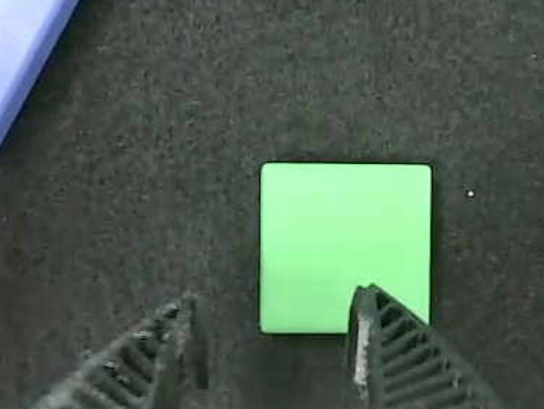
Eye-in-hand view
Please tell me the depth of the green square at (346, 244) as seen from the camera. 5.4 inches.
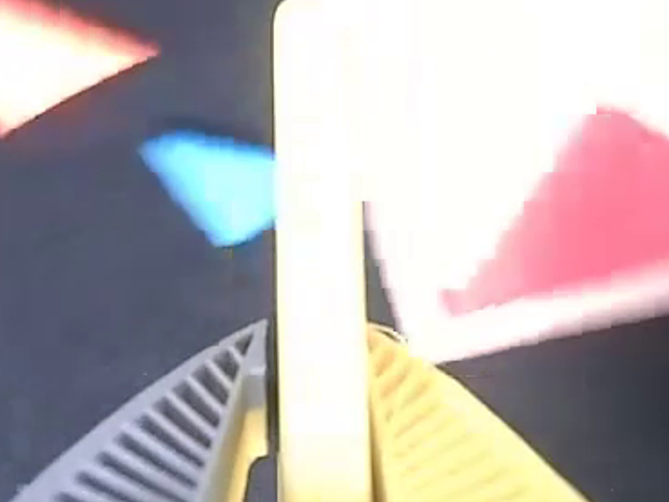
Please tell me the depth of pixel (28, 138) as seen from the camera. 7.9 inches.
